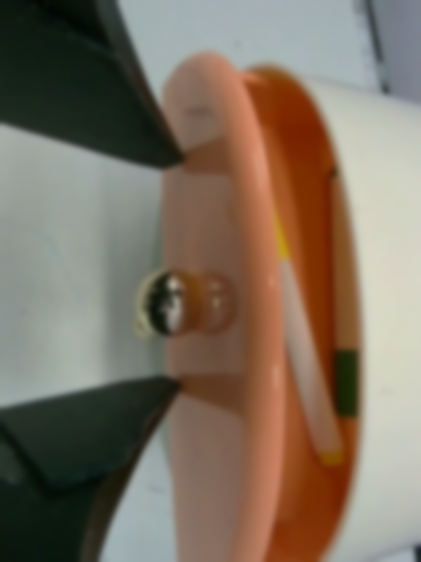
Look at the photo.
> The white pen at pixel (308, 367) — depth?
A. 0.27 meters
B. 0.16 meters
B. 0.16 meters
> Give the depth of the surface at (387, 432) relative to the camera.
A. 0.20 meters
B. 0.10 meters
B. 0.10 meters
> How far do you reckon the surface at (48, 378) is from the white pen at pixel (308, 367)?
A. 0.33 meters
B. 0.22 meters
B. 0.22 meters
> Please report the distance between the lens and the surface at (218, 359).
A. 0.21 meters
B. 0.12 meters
B. 0.12 meters
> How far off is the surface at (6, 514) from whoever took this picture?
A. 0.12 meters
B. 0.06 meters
B. 0.06 meters
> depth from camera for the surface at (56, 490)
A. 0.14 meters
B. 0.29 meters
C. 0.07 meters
C. 0.07 meters
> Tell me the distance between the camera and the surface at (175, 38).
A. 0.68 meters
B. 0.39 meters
B. 0.39 meters
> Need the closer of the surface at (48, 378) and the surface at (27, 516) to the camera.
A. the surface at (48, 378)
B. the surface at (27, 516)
B. the surface at (27, 516)
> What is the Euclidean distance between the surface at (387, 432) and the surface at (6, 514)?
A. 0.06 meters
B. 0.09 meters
B. 0.09 meters
